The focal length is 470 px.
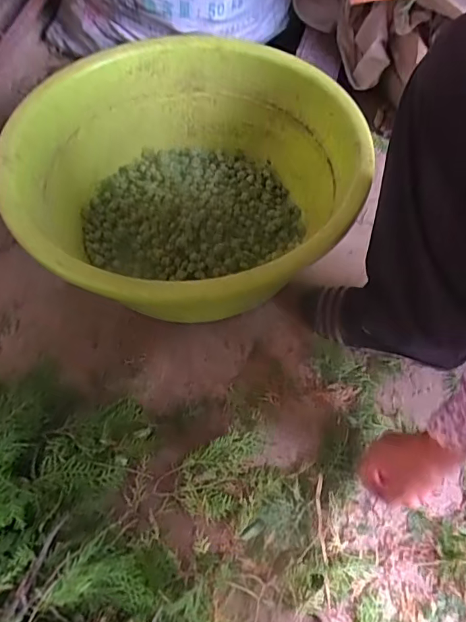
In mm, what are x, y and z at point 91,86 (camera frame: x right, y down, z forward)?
(-198, -317, 652)

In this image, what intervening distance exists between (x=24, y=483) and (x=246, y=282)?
1.090ft

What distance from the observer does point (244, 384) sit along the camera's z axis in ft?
2.020

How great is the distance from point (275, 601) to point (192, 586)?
0.089 m

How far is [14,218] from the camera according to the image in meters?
0.506

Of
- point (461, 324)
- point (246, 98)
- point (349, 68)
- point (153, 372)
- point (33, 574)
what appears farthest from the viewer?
point (349, 68)

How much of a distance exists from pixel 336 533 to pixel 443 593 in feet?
0.415

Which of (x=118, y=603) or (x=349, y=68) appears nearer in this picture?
(x=118, y=603)

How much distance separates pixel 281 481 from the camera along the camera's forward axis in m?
0.559

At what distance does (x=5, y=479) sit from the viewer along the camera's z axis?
0.511 m

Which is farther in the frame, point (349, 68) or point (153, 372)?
point (349, 68)

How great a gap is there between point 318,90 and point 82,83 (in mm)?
328

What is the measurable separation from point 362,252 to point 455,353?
223 millimetres

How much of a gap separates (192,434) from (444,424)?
0.298 meters

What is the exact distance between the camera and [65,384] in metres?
0.623

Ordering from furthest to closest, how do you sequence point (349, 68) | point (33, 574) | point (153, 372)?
point (349, 68) > point (153, 372) > point (33, 574)

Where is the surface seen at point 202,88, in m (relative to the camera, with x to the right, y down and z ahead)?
(-0.047, -0.349, 0.722)

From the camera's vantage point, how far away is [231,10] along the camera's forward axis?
29.57 inches

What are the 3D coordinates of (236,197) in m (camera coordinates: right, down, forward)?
(0.007, -0.177, 0.722)

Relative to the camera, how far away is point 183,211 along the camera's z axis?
0.689 meters

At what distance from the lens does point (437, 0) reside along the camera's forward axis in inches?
24.40

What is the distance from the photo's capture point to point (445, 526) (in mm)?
539

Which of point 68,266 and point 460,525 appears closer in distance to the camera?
point 68,266
